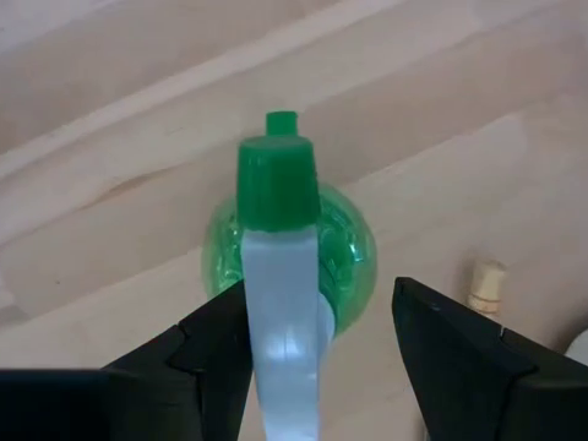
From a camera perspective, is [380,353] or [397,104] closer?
[397,104]

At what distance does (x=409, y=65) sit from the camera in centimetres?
22.3

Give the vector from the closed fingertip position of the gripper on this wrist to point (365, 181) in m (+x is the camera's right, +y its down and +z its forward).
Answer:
(0.033, -0.043, 0.123)

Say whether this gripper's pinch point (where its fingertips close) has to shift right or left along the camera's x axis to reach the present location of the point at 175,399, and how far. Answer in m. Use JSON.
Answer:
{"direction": "left", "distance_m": 0.024}

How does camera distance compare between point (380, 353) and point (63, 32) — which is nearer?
point (63, 32)

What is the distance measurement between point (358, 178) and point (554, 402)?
18.8 centimetres

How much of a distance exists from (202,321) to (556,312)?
256 mm

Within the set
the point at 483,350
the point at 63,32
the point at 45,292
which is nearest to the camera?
the point at 483,350

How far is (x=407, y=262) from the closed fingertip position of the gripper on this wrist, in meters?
0.144

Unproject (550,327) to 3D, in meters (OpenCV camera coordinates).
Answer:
(0.163, 0.068, 0.251)

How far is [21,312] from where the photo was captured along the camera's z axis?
23.5 centimetres

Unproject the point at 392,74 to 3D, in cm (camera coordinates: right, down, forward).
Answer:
(5.5, -8.2, 22.4)

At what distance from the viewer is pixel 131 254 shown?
0.763 feet

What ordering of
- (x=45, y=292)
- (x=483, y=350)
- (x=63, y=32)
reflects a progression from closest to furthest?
(x=483, y=350) → (x=63, y=32) → (x=45, y=292)

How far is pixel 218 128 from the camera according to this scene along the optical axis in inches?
8.82

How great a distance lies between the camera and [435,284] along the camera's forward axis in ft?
0.799

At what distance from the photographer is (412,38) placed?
0.726ft

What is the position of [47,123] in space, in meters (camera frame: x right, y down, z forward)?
(-0.138, -0.055, 0.219)

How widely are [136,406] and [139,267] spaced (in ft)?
0.685

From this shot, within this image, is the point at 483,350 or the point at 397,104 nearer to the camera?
the point at 483,350

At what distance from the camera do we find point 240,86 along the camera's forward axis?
22.1cm

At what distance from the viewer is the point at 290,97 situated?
0.733ft

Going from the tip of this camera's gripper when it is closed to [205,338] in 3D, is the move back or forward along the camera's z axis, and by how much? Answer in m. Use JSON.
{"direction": "back", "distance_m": 0.041}

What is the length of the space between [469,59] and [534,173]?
77mm

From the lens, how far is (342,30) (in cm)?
21.9

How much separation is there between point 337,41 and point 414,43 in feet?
0.142

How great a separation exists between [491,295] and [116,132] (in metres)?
0.241
